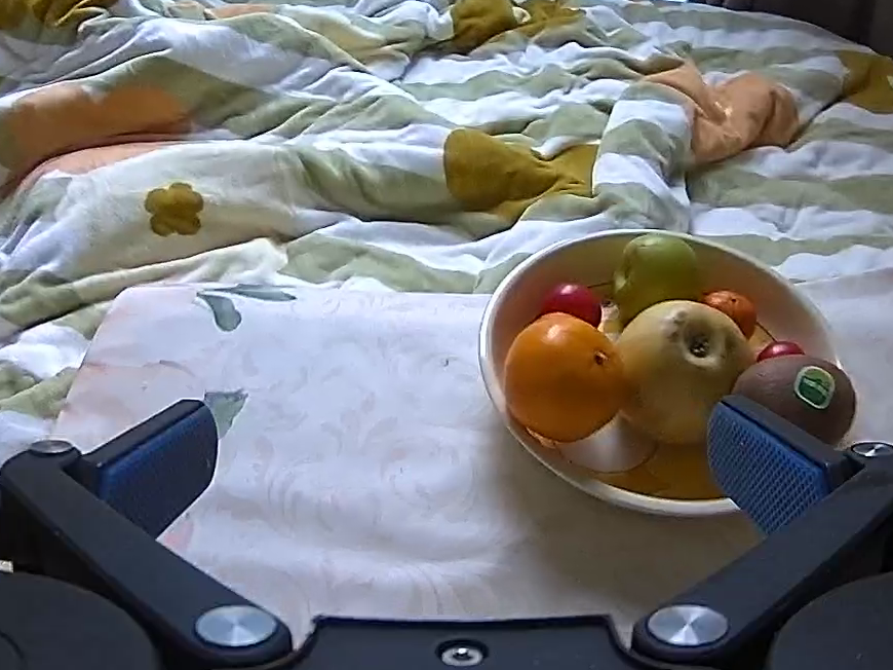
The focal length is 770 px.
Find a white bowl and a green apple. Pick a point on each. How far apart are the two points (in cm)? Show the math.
White bowl: at (589, 262), depth: about 44.3 cm
Green apple: at (657, 267), depth: about 40.3 cm
Difference across the image: about 3.1 cm
Depth difference = 44.3 - 40.3 = 4.0 cm
Straight-line distance = sqrt(difference across the image^2 + depth difference^2) = sqrt(3.1^2 + 4.0^2) = 5.1 cm
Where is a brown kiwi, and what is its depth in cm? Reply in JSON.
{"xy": [811, 393], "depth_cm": 30.2}
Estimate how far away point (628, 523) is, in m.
0.330
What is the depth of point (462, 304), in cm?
45.5
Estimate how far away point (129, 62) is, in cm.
87.3
